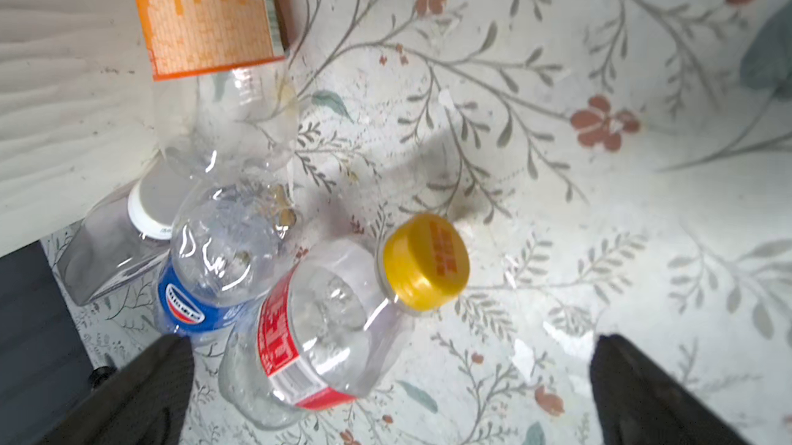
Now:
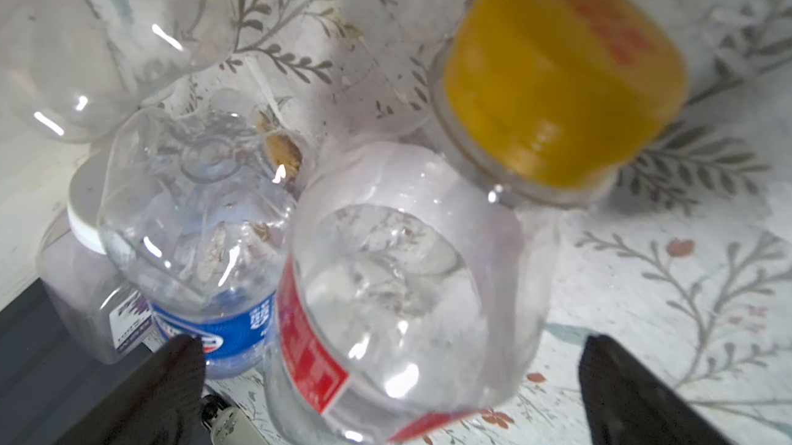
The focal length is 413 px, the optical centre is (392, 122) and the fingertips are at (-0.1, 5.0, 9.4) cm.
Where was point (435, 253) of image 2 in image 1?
[353, 313]
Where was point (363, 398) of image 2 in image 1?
[300, 369]
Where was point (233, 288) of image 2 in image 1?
[235, 290]
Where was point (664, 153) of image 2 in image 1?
[478, 306]
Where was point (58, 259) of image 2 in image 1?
[101, 218]
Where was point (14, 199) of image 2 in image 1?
[101, 176]
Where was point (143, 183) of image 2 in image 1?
[210, 211]
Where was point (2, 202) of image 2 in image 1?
[95, 175]
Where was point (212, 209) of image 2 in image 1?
[244, 242]
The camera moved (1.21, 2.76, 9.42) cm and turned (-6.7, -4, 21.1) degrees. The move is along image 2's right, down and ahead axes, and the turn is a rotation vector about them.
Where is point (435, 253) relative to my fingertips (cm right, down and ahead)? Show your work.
Same point in image 1: (353, 313)
Lens distortion: small, but non-square pixels can throw off triangulation
Depth: about 7.3 cm
Right of the camera = (x - centre x) * depth / focal length = (435 - 392) * 7.3 / 413 = 0.8 cm
Down from the camera = (y - centre y) * depth / focal length = (253 - 122) * 7.3 / 413 = 2.3 cm
Offset = (right, down, depth) - fingertips = (0.8, 2.3, 7.3) - (-0.1, 5.0, 9.4) = (0.9, -2.7, -2.1) cm
Between the fingers? no
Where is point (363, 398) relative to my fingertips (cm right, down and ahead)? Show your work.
Same point in image 1: (300, 369)
Lens distortion: small, but non-square pixels can throw off triangulation
Depth: about 8.0 cm
Right of the camera: about -0.6 cm
Down from the camera: about 5.0 cm
Offset = (right, down, depth) - fingertips = (-0.6, 5.0, 8.0) - (-0.1, 5.0, 9.4) = (-0.5, 0.0, -1.4) cm
Between the fingers? yes
